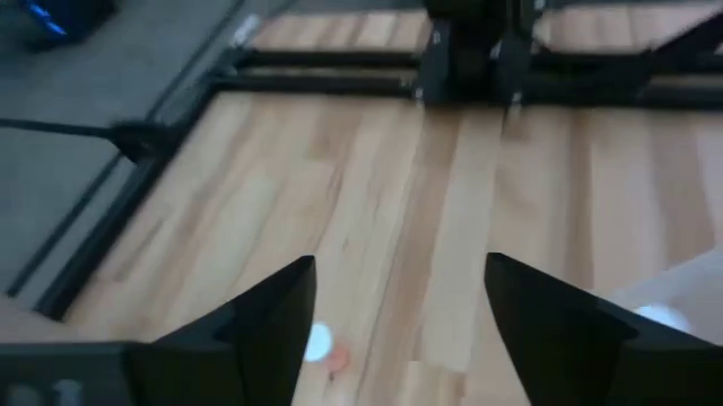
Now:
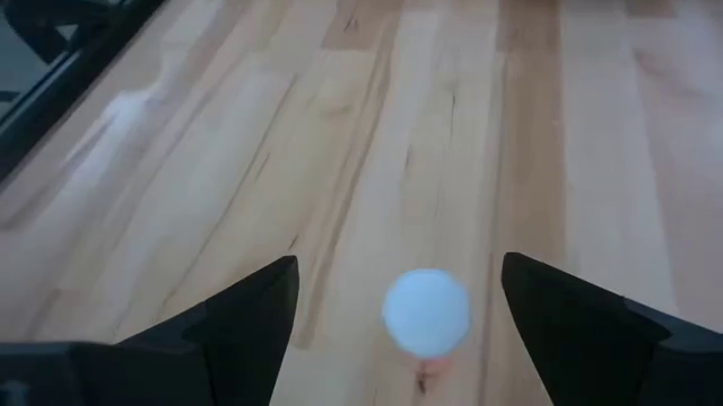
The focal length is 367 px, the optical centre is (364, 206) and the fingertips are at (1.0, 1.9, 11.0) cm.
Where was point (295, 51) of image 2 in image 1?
[286, 160]
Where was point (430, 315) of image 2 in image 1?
[314, 342]
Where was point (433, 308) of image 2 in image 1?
[315, 340]
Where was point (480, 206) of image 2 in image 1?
[379, 278]
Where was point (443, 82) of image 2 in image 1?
[374, 189]
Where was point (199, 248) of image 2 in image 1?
[222, 298]
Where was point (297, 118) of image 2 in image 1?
[282, 212]
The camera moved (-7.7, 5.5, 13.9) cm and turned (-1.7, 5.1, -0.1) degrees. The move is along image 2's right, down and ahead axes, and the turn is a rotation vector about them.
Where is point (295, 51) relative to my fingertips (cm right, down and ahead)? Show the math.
Match in image 1: (286, 160)
Lens distortion: small
Corrected for the turn = (286, 160) rotated by (1.7, -5.1, 0.1) degrees = (251, 148)
Parallax in y = 148 − 51 = 97 px
Pixels from centre = 148 − 206 = -58 px
Depth = (focal length × move down − pixels from centre × move ahead) / parallax = (367 × 5.5 − (-58) × 13.9) / 97 = (2018.5 − (-806.2)) / 97 = 2824.7 / 97 = 29.1 cm
Right of the camera ≈ -5.6 cm
Down from the camera ≈ -12.5 cm
Offset = (right, down, depth) − fingertips = (-5.6, -12.5, 29.1) − (1.0, 1.9, 11.0) = (-6.6, -14.4, 18.1) cm
If I closed now, would that point be between the fingertips? no
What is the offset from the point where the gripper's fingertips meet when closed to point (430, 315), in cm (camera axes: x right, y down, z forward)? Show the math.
Match in image 1: (314, 342)
Lens distortion: small
Corrected for the turn = (314, 342) rotated by (1.7, -5.1, 0.1) degrees = (281, 332)
Parallax in x = 281 − 430 = -149 px
Pixels from centre = 281 − 364 = -83 px
Depth = (focal length × move right − pixels from centre × move ahead) / parallax = (367 × (-7.7) − (-83) × 13.9) / (-149) = (-2825.9 − (-1153.7)) / (-149) = -1672.2 / (-149) = 11.2 cm
Right of the camera = (x − centre x) × depth / focal length = (430 − 364) × 11.2 / 367 = 2.0 cm
Down from the camera = (y − centre y) × depth / focal length = (315 − 206) × 11.2 / 367 = 3.3 cm
Offset = (right, down, depth) − fingertips = (2.0, 3.3, 11.2) − (1.0, 1.9, 11.0) = (1.0, 1.4, 0.2) cm
If I closed now, would that point be between the fingertips? maybe
